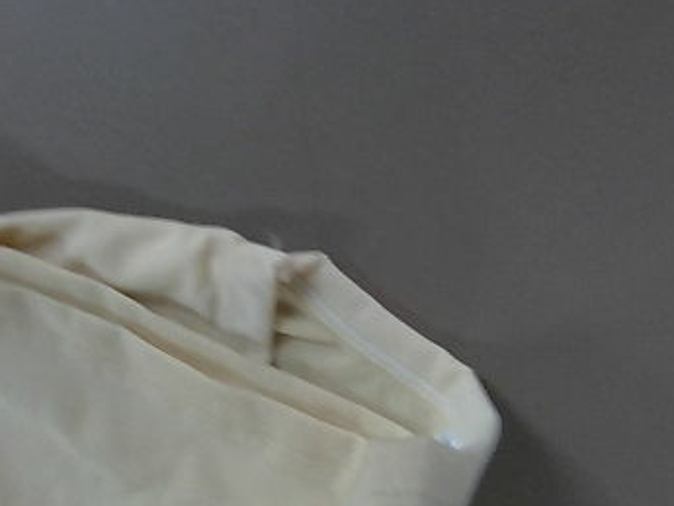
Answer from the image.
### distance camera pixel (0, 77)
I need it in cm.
29.3

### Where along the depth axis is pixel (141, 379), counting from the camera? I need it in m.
0.271

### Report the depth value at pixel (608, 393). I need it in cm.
27.6

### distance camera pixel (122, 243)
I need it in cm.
27.6

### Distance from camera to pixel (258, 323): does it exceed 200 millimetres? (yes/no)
yes

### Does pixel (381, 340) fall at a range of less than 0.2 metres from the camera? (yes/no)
no

